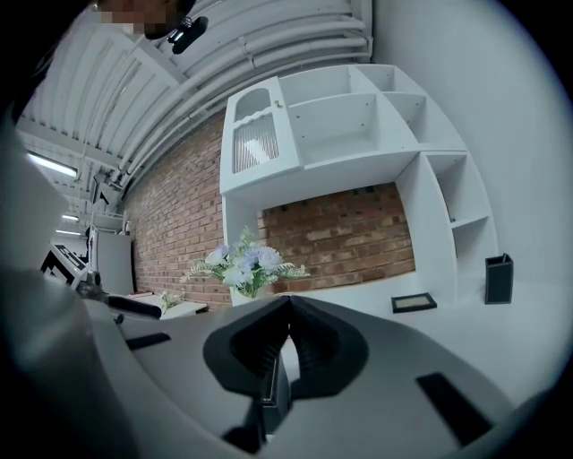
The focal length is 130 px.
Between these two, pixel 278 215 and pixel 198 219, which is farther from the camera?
pixel 198 219

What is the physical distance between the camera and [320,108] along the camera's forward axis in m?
0.443

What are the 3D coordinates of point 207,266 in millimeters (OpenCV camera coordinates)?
(-182, 84, 269)

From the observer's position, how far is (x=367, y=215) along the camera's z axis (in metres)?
0.594

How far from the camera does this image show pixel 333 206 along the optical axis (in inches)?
25.34

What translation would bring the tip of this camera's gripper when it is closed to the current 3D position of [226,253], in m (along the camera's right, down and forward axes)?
(-0.133, 0.001, 0.181)

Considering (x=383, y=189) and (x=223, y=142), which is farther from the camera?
(x=383, y=189)

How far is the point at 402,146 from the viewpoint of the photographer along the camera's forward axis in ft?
1.169

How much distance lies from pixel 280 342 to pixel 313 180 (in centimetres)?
47.0

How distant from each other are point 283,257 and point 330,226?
28.5 centimetres

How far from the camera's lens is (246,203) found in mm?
573

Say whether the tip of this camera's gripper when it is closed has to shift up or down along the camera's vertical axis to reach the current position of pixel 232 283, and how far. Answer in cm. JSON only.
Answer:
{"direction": "down", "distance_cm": 5.4}

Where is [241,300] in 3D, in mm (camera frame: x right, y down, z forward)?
(-110, 166, 283)

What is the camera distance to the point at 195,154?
102.6 centimetres

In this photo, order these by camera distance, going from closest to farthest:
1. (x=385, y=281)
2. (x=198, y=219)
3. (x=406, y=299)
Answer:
(x=406, y=299), (x=385, y=281), (x=198, y=219)

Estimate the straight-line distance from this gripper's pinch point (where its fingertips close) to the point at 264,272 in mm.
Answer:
173

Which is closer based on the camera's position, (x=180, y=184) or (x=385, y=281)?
(x=385, y=281)

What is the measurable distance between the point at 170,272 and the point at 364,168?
1.546 m

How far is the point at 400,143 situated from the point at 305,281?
2.342ft

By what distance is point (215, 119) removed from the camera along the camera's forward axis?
1.039 metres

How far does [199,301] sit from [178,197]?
0.908m

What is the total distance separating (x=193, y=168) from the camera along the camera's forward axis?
996mm

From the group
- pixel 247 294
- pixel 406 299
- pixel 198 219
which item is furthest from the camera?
pixel 198 219

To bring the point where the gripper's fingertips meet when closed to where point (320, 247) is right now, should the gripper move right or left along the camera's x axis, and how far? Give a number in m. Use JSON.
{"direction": "right", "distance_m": 0.161}

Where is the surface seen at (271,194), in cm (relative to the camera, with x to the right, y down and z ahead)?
(-6.8, -13.9, 52.3)

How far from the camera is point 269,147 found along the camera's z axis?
0.420 m

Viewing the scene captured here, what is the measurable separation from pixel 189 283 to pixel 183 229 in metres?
0.428
